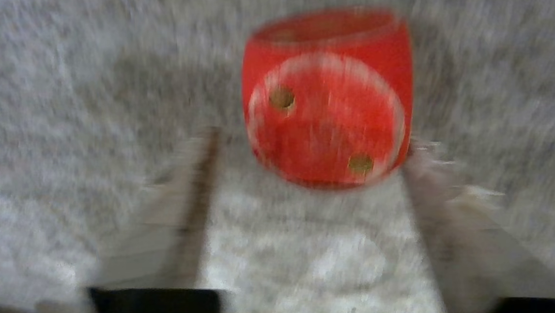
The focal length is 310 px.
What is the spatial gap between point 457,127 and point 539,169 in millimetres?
43

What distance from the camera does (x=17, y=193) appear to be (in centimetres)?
21.3

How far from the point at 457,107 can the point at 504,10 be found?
0.04m

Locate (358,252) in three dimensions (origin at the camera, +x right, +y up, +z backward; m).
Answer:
(0.048, -0.056, -0.181)

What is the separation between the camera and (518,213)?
14.7 cm

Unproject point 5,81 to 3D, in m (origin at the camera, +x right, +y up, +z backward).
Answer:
(-0.144, 0.040, -0.166)

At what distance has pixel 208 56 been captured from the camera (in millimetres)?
137

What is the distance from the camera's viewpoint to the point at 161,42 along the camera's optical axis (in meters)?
0.14

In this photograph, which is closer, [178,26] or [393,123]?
[393,123]

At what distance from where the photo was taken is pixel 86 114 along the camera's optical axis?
0.17 meters

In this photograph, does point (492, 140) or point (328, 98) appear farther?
point (492, 140)

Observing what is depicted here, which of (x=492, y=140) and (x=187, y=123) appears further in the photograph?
(x=187, y=123)

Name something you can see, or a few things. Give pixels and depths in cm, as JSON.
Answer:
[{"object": "red die", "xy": [328, 97], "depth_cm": 8.2}]

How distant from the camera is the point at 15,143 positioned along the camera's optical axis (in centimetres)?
18.8

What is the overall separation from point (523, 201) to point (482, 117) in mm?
51

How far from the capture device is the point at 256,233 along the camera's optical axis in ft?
0.62

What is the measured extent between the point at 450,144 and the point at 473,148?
1.0 cm

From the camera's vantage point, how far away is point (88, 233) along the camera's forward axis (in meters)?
0.22
